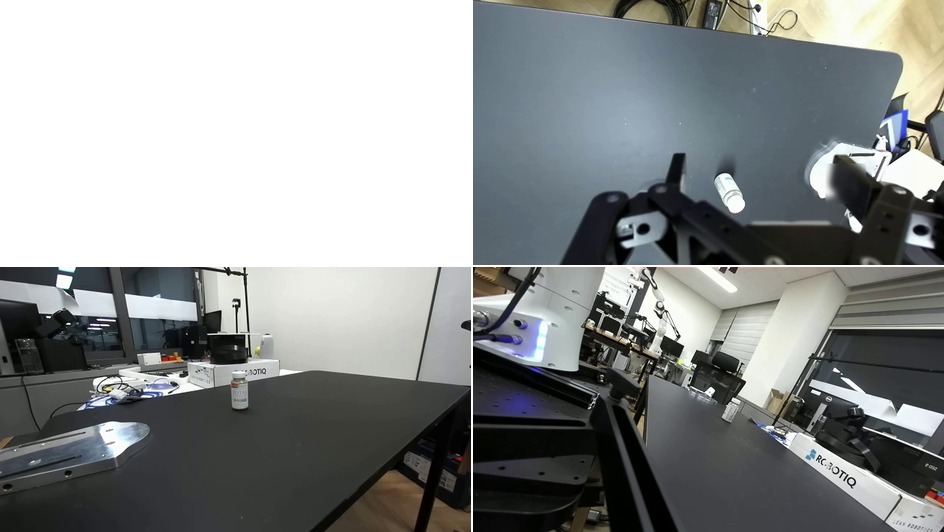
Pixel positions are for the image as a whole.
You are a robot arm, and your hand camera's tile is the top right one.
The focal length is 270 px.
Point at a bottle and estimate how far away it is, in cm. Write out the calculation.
Position in the image: (729, 192)
Edge pixels: (718, 174), (740, 211)
Apparent span = √((740 - 718)² + (211 - 174)²) = 43 px
Real span ≈ 11.3 cm
Depth = focal length · real span / apparent span = 270 · 11.3 / 43 = 71.0 cm
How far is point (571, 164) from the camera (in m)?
0.60
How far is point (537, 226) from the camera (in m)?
0.64
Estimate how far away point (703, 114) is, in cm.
63.9
